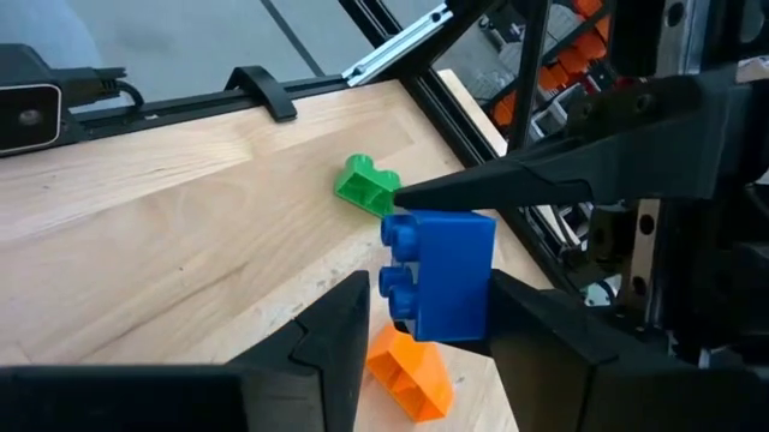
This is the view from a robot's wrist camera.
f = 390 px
### If you crop this photo a little at a time from the bottom edge, which of the orange brick @ 409,372 or the studs gets cut off first?
the orange brick

### Reading the photo as a north-up map, which of the orange brick @ 409,372 or the studs would you reach first when walking in from its northern edge?
the studs

